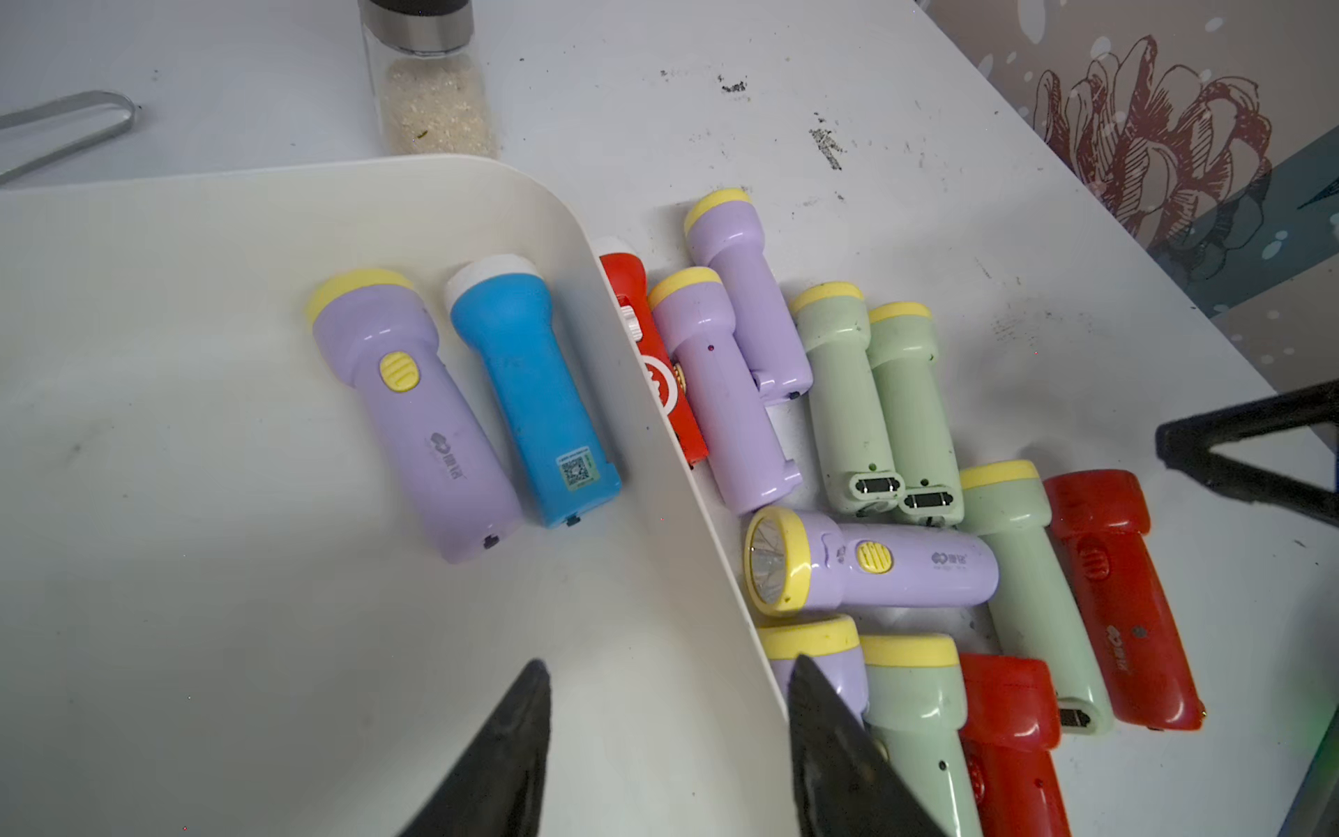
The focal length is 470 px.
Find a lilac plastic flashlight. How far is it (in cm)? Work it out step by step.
Position in the image: (374, 329)
Opposite edges: (340, 274), (497, 541)
Apparent size = sqrt((497 - 340)^2 + (541 - 274)^2) = 310 px
True size ≈ 12.3 cm
Distance = focal length * true size / apparent size = 470 * 12.3 / 310 = 18.6 cm
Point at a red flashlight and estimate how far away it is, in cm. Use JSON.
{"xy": [1099, 513], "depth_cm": 25.9}
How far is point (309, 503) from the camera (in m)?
0.199
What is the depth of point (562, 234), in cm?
21.1
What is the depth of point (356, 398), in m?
0.220
